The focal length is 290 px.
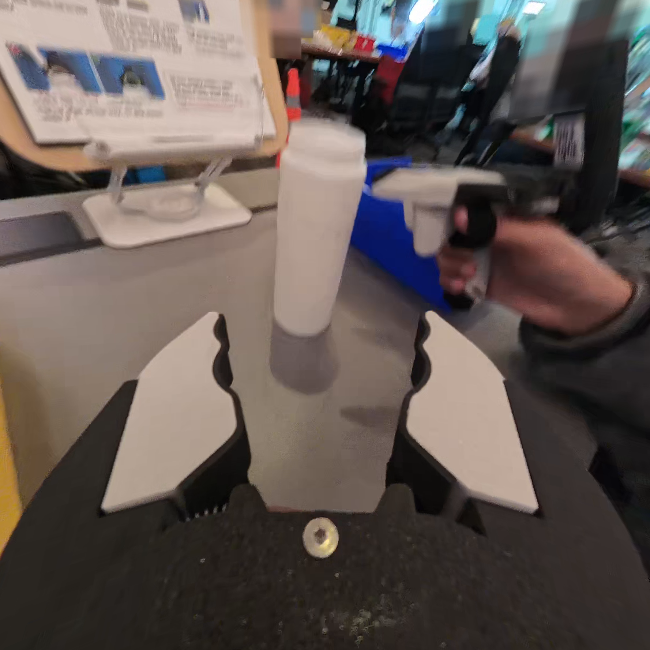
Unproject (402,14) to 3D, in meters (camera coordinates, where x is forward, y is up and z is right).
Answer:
(3.234, 3.306, 0.823)

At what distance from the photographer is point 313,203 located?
24.0 centimetres

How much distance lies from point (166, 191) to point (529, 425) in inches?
24.56

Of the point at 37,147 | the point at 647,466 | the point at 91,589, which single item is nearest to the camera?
the point at 91,589

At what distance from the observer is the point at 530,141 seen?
4.541ft

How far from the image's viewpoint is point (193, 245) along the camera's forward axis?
44.5 cm

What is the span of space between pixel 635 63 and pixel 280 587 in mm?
3220

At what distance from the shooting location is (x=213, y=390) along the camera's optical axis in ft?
0.271

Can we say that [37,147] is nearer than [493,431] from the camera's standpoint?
No

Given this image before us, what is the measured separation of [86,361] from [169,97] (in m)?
0.316

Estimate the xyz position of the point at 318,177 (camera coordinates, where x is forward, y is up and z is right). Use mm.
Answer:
(225, 111, -6)

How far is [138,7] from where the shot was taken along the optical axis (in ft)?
1.073

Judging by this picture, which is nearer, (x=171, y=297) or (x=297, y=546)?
(x=297, y=546)

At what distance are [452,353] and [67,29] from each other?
46.1 cm

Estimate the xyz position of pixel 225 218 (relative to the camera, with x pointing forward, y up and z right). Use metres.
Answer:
(0.504, 0.179, -0.170)

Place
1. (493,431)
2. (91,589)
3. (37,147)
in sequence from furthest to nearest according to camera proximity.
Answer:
1. (37,147)
2. (493,431)
3. (91,589)

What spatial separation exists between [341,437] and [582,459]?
243mm

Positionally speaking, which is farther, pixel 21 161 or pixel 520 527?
pixel 21 161

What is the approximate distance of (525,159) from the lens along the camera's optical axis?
1665mm

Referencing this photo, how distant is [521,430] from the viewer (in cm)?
7.1

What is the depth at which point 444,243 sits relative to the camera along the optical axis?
0.236 metres

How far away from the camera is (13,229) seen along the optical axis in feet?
1.328

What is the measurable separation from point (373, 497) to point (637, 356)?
0.807 ft
